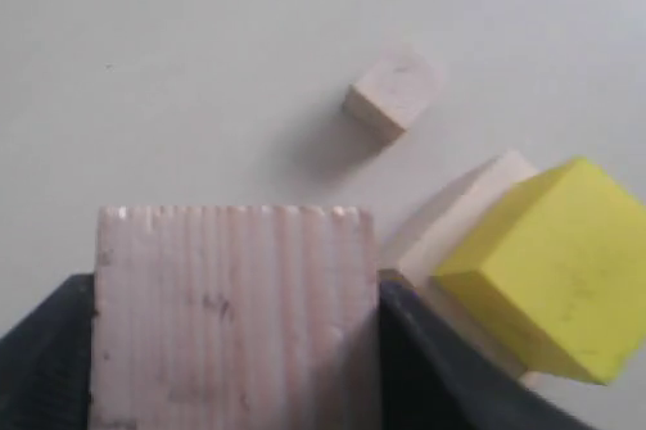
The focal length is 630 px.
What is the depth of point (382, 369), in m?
0.10
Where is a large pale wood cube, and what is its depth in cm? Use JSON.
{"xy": [216, 390], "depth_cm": 7.8}
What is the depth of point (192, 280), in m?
0.10
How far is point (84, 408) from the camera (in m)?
0.10
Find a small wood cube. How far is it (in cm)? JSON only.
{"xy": [401, 85], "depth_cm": 35.2}
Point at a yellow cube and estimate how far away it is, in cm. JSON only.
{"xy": [550, 271], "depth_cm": 23.1}
